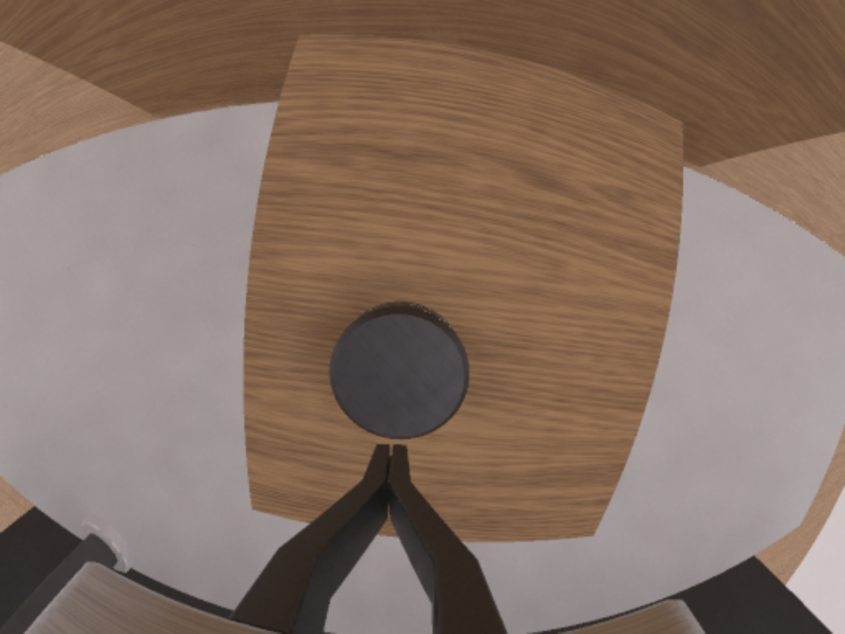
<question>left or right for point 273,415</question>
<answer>Left</answer>
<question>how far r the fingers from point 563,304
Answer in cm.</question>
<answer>17.2 cm</answer>
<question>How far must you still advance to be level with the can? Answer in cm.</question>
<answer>8.6 cm</answer>
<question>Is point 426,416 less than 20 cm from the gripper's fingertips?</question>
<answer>Yes</answer>
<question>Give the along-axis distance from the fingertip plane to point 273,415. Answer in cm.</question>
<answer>11.8 cm</answer>
